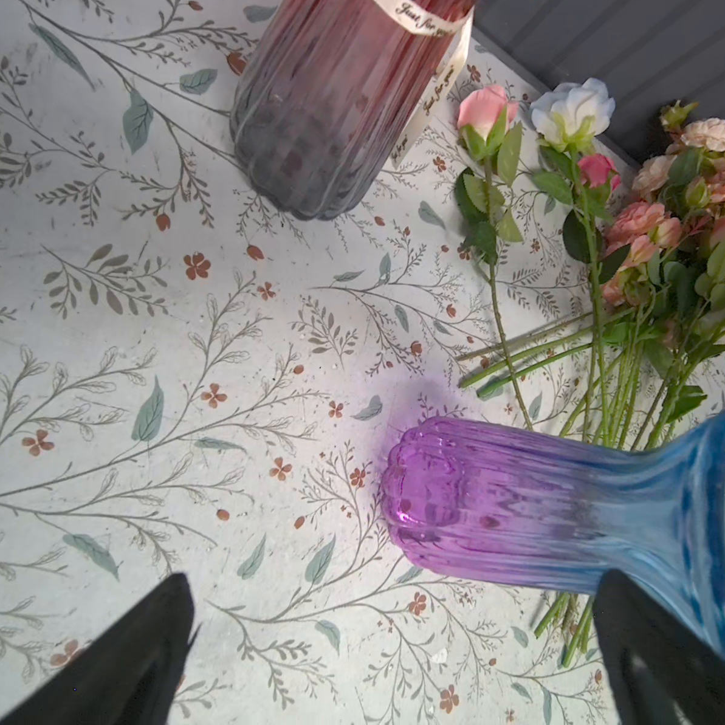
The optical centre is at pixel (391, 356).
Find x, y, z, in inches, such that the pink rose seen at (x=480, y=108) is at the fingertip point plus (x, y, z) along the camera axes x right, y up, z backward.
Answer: (3.2, 10.7, -11.3)
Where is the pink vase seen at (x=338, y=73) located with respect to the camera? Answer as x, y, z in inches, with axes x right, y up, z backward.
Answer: (-1.1, 5.1, -7.8)
